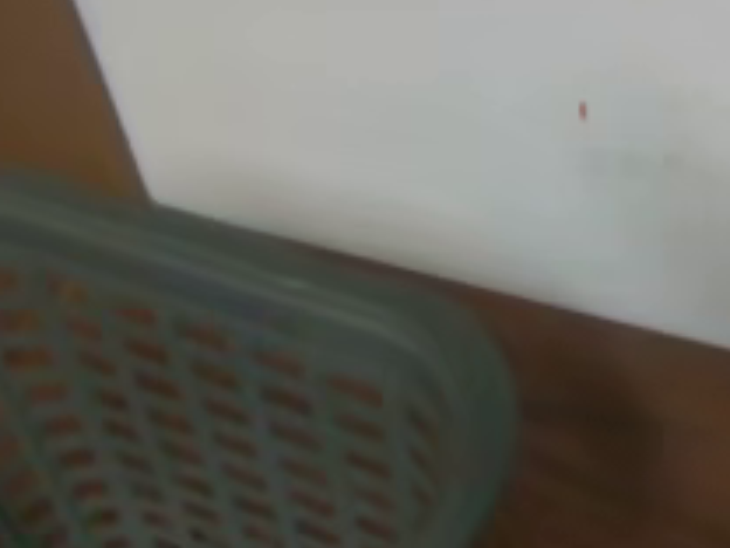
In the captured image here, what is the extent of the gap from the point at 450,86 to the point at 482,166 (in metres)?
0.06

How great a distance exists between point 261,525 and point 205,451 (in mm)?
52

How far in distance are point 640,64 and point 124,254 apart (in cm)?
29.4

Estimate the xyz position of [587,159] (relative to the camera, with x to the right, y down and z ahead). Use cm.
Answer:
(13.4, -6.8, 66.9)

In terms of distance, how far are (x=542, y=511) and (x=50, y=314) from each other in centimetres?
30.3

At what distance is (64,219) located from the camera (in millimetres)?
484

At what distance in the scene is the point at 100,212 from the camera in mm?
479

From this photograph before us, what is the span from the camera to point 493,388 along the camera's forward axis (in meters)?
0.38

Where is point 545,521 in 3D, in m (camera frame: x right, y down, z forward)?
(0.107, 0.145, 0.659)

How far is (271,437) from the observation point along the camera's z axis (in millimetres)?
499

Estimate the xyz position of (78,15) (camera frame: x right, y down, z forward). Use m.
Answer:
(-0.181, -0.168, 0.783)

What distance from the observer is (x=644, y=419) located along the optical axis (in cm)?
69.6

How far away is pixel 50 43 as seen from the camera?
759mm

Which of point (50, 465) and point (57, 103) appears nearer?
point (50, 465)

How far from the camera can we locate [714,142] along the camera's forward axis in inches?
24.20

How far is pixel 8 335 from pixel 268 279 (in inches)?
6.07

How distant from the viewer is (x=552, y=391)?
72.4cm

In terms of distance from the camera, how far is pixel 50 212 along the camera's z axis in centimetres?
48.7

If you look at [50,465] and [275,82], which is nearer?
[50,465]

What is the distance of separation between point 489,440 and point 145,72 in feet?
1.68
